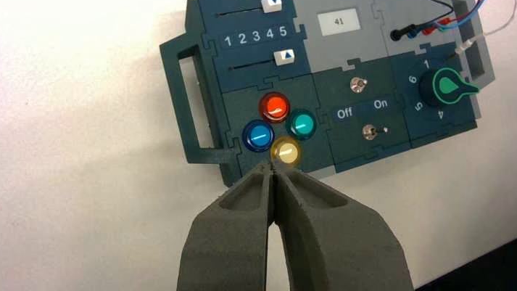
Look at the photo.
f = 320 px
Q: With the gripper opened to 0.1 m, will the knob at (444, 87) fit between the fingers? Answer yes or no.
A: Yes
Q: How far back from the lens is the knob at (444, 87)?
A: 13.7 in
